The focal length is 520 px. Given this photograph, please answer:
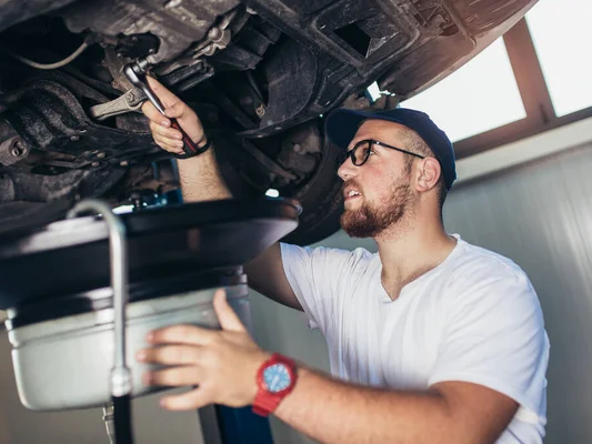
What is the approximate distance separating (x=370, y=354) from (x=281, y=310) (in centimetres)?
96

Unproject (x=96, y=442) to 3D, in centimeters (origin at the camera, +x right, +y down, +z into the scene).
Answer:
(-94, 103, 241)

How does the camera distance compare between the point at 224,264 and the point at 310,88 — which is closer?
the point at 224,264

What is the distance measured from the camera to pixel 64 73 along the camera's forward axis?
1027 millimetres

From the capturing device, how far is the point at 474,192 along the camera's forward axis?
188 centimetres

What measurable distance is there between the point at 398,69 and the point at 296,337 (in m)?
1.15

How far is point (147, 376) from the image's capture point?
1.93ft

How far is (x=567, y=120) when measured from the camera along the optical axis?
73.3 inches

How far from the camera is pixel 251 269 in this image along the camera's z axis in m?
1.28

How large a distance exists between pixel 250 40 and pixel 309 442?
1.51m

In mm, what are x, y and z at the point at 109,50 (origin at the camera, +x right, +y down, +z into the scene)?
(-345, -317, 951)

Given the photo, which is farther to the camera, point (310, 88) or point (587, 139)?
point (587, 139)

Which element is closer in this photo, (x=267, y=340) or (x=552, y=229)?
(x=552, y=229)

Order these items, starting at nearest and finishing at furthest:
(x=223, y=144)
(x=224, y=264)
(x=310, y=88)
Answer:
(x=224, y=264)
(x=310, y=88)
(x=223, y=144)

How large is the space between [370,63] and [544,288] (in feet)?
3.41

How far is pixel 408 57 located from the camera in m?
1.24

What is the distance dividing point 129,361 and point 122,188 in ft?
3.46

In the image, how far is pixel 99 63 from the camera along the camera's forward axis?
3.52 feet

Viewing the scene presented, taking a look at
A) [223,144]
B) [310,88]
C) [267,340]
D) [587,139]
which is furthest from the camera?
[267,340]

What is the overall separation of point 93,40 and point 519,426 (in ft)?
3.23

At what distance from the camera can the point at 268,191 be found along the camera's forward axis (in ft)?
5.32

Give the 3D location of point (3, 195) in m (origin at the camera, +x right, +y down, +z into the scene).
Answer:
(-0.79, -0.07, 1.39)

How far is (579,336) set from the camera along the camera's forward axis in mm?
1644
